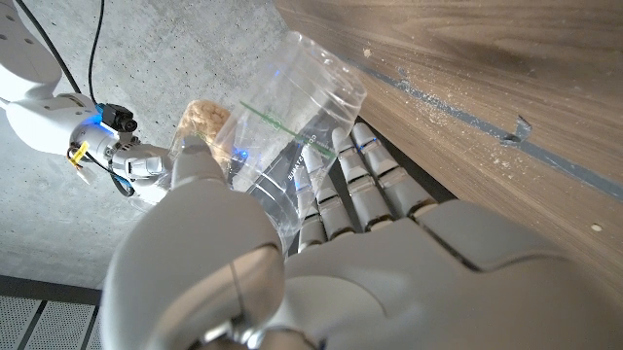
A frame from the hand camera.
Would you say the sugar cup at pixel (203, 116) lies more than 10 centimetres from where the camera is?
Answer:
yes
Say how much deeper the surface at (66, 321) sits than the surface at (160, 84).
Answer:
24 centimetres
Which of these is closer to the viewer: the surface at (486, 49) or the surface at (422, 16)?
Answer:
the surface at (486, 49)
Has the surface at (251, 24) got more than 38 centimetres of space between it and the camera?
Answer:
yes
What's the range from the camera to the surface at (498, 131)?
Answer:
23 centimetres
